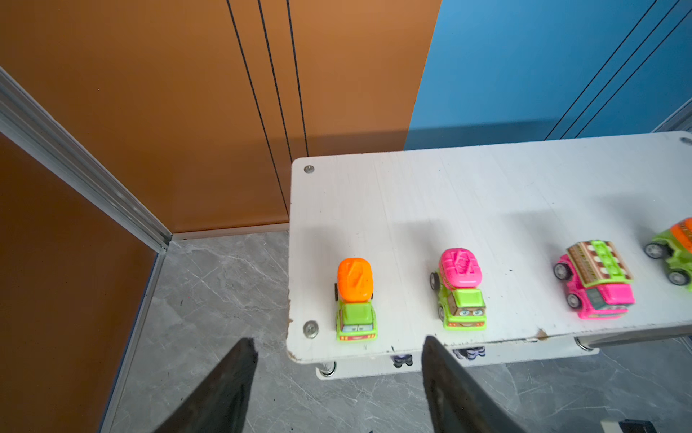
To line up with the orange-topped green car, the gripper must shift right.
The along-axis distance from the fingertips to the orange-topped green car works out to 6.3 centimetres.
